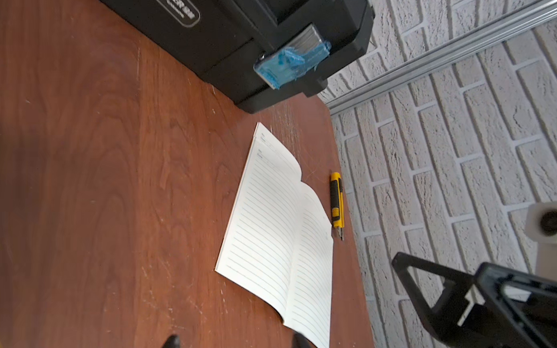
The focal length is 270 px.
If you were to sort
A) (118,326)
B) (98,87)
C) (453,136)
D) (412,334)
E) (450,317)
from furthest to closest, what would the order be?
(453,136), (412,334), (450,317), (98,87), (118,326)

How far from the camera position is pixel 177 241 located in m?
0.23

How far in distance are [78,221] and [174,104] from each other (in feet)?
0.49

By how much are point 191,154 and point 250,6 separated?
139 mm

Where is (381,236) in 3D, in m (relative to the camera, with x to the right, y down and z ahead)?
(0.255, 0.153, 0.727)

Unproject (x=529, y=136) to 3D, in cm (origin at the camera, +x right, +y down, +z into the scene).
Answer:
(50.1, -6.9, 64.1)

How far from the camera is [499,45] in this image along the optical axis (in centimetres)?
71.3

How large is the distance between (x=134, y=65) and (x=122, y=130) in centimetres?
6.8

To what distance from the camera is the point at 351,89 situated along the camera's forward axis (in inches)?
32.49

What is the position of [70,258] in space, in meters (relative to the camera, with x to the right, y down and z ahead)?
(-0.136, 0.052, 0.155)

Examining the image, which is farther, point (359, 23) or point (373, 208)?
point (373, 208)

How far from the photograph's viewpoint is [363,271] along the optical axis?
72.7cm

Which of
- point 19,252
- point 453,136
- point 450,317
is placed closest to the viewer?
point 19,252

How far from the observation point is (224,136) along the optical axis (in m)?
0.34

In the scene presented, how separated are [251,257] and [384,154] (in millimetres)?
571

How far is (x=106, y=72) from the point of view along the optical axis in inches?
8.50

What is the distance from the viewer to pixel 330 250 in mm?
531

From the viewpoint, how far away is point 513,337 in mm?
186

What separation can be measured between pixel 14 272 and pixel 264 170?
0.29 meters

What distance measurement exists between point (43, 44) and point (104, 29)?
0.06 meters

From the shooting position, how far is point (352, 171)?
807 mm

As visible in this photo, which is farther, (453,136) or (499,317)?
(453,136)
